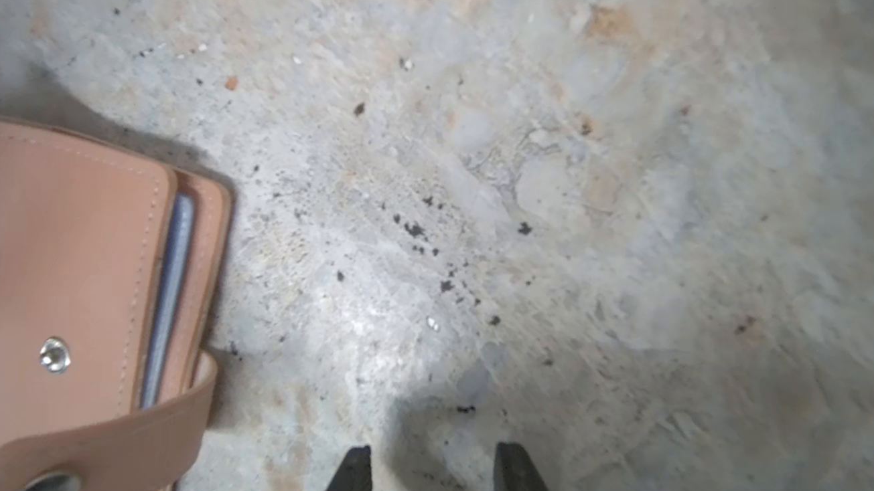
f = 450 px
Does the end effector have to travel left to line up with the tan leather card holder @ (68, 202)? Yep.
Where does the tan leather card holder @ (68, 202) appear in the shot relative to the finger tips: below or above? Above.
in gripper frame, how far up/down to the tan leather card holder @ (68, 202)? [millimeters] 41mm up.
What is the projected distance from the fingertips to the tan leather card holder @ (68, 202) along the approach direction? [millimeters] 35mm.
